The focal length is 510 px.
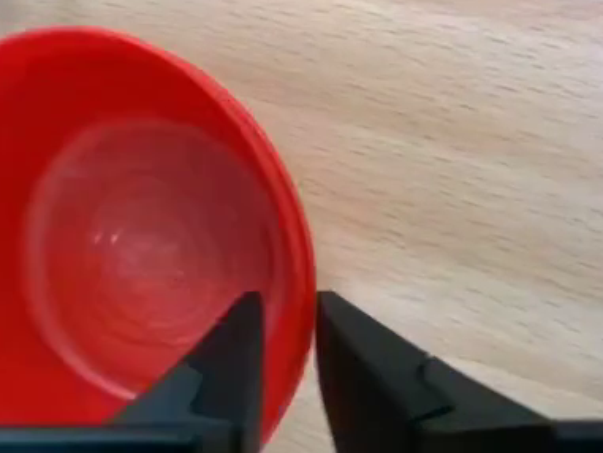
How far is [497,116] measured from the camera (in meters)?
0.144

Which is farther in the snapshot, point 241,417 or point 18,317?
point 18,317

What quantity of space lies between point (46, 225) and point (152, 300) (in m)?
0.042

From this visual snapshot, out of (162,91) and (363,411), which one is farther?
(162,91)

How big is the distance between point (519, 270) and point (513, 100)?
0.046 meters

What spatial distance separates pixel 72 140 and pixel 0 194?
0.027 meters

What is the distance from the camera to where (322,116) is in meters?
0.153

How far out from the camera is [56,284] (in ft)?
0.531

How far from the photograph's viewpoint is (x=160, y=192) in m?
0.158

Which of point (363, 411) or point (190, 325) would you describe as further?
point (190, 325)

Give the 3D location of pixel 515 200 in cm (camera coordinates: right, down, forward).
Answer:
(5.7, -0.7, 14.6)

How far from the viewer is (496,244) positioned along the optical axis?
0.148 meters

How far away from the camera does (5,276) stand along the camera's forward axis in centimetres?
15.4

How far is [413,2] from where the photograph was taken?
144 mm

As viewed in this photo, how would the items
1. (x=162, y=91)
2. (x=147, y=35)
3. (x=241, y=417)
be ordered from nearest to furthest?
1. (x=241, y=417)
2. (x=162, y=91)
3. (x=147, y=35)

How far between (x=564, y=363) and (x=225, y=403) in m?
0.120

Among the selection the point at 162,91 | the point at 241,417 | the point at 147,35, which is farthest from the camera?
the point at 147,35

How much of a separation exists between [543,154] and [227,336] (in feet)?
0.341

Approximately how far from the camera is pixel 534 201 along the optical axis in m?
0.145

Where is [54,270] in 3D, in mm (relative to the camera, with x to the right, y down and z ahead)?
(-81, 14, 161)

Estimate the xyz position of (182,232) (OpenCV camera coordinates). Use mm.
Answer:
(-38, 2, 159)

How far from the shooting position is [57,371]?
0.156 m

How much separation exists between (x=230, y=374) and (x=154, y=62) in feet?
0.281
